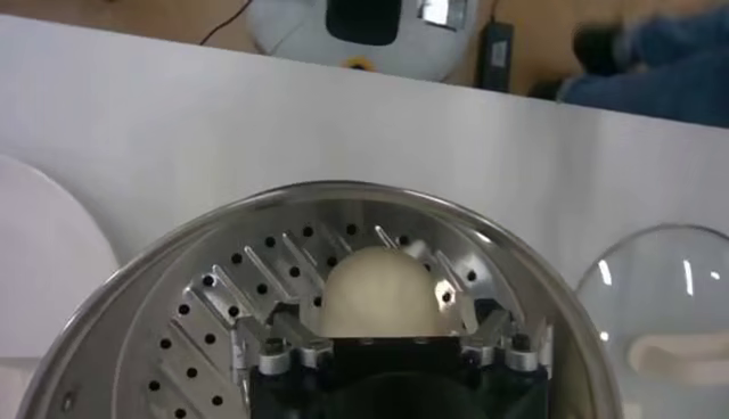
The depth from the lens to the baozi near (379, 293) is 9.1 inches.
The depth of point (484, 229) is 7.1 inches.
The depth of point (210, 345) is 9.4 inches.
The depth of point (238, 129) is 14.5 inches.
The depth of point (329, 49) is 33.8 inches.
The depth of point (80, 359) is 7.1 inches.
